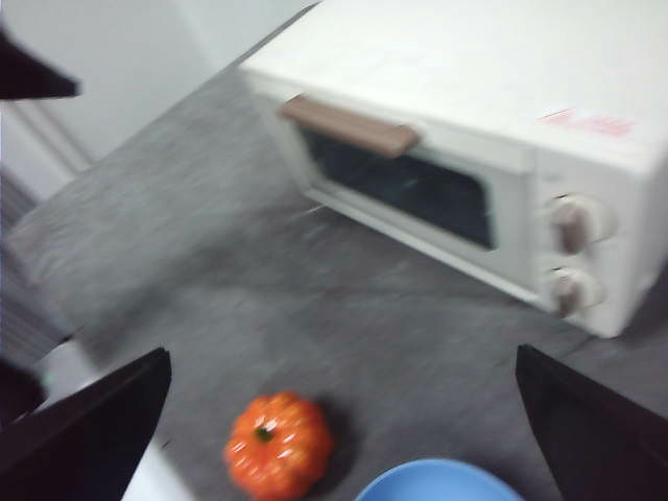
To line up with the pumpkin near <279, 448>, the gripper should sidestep left.
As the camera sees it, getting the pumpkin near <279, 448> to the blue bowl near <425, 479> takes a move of 106 millimeters to the right, 6 millimeters down and 37 millimeters back.
